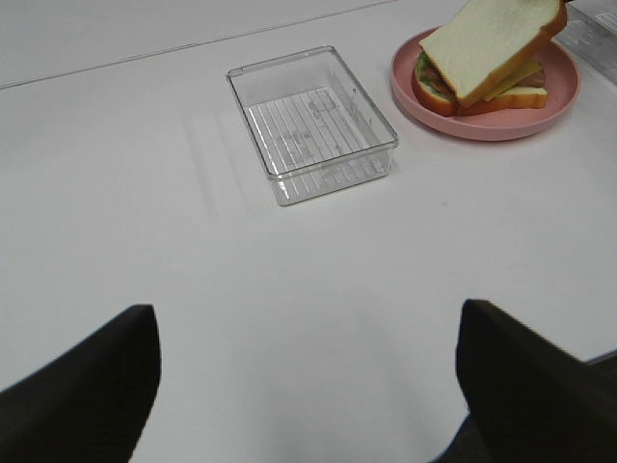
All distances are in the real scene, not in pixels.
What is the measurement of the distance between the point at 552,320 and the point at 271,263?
0.236 m

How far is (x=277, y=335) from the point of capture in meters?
0.385

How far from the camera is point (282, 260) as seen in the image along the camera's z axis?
16.99 inches

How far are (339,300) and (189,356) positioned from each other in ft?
0.423

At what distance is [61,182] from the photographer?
51.5cm

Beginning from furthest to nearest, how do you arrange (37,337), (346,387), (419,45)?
1. (419,45)
2. (37,337)
3. (346,387)

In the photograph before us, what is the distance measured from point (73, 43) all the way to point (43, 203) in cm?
32.2

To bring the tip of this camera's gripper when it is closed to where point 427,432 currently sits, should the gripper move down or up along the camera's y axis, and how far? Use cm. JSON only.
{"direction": "down", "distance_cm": 12.1}

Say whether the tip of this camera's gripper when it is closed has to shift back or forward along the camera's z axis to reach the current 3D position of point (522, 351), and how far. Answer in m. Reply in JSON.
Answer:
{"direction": "back", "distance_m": 0.030}

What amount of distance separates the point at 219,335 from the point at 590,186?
0.378 meters

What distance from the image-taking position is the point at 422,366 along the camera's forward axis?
36.1 cm

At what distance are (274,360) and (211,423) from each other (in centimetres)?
6.3

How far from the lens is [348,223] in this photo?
45.7cm

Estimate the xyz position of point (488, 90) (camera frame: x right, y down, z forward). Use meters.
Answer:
(0.196, -0.130, 0.518)

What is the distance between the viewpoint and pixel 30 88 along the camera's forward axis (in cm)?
63.5

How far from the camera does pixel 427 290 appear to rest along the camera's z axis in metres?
0.403

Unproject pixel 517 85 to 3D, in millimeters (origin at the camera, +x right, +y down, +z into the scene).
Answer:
(236, -141, 539)

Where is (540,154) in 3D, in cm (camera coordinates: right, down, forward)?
(24.4, -5.8, 50.1)

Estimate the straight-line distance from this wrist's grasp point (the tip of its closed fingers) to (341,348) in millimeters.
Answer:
266

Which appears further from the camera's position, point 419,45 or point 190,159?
point 419,45

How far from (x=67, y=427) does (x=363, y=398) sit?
30.0 centimetres

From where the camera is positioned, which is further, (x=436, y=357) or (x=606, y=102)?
(x=606, y=102)

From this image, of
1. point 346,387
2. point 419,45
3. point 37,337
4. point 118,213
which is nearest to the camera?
point 346,387

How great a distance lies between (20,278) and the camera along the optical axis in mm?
436

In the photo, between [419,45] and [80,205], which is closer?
[80,205]

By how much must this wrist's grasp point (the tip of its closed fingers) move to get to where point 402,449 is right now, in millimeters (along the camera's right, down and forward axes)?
(65, 130, 204)

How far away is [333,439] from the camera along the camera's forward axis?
0.331 metres
